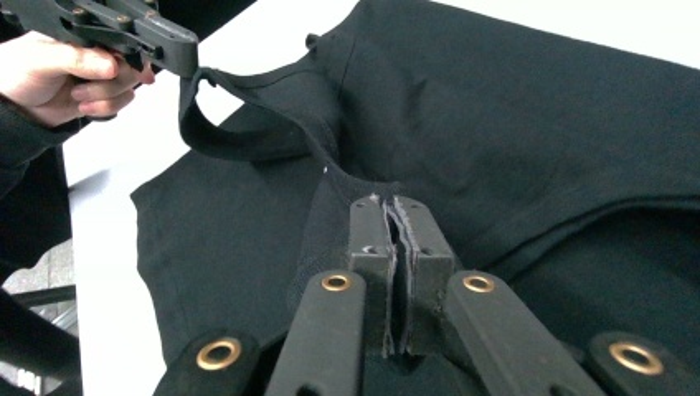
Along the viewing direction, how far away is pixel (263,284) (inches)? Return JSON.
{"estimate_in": 8.6}
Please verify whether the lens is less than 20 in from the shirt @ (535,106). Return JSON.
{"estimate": true}
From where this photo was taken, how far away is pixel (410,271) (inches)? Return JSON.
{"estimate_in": 3.1}
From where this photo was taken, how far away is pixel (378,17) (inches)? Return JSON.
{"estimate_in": 13.3}
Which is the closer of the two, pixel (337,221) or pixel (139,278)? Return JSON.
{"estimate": "pixel (337,221)"}
